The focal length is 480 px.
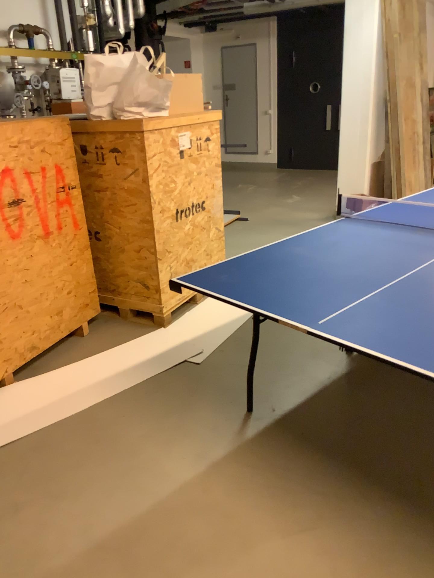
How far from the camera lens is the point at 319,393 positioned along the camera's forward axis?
2516 millimetres

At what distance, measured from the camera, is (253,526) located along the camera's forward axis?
5.78 feet

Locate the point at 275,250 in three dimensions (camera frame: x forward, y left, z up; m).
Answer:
(2.37, -0.30, 0.16)

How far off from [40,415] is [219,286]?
47.4 inches

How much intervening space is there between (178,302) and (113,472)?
162 cm

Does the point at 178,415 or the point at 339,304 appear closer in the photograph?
the point at 339,304

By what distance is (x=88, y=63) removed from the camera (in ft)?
9.53

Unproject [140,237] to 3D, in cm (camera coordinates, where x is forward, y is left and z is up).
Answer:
(318, 51, 30)

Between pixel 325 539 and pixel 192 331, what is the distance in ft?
5.64

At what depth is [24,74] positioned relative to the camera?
14.9 feet

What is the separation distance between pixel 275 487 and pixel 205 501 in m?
0.29

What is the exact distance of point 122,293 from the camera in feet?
11.2

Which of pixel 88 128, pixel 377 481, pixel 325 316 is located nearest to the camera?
pixel 325 316

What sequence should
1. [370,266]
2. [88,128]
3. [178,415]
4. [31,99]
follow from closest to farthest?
1. [370,266]
2. [178,415]
3. [88,128]
4. [31,99]

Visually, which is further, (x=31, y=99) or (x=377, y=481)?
(x=31, y=99)

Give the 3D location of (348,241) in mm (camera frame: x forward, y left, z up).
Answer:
(2463, -682, 212)

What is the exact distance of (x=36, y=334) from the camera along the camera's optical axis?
112 inches

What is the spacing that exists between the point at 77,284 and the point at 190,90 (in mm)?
1552

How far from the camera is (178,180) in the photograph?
129 inches

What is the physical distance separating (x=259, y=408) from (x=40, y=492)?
3.50 ft

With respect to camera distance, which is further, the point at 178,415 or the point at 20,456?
the point at 178,415

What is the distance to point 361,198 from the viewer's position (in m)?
2.95

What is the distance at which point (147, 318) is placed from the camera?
3.48 metres
